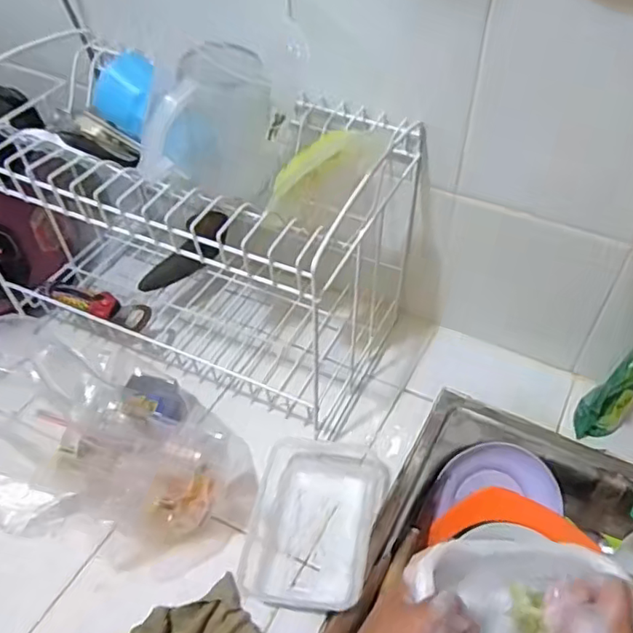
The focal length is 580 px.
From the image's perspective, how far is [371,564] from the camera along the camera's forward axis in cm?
58.5

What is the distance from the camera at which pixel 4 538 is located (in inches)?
26.67

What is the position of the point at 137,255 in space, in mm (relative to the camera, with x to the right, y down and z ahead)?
(-243, -80, 869)

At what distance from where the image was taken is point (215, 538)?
0.62 meters

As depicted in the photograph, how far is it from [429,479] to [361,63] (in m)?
0.47

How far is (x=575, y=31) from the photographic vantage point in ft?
1.61

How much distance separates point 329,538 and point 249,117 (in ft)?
1.44

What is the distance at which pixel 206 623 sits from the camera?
0.56 m

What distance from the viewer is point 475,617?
1.443ft

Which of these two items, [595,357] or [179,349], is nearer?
[595,357]

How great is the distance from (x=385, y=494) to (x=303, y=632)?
16.6cm

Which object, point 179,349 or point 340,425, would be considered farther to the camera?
point 179,349

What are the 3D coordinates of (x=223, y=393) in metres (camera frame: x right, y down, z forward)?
(-0.110, 0.101, 0.748)

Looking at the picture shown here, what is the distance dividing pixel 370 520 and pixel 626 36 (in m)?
0.51

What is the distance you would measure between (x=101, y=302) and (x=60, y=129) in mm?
199

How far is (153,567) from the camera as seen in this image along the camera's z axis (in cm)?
61.0

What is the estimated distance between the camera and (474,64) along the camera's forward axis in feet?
1.79

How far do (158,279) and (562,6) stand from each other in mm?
558

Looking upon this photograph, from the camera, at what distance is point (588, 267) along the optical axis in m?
0.69

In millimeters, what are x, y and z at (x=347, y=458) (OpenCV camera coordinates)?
(42, 172, 678)
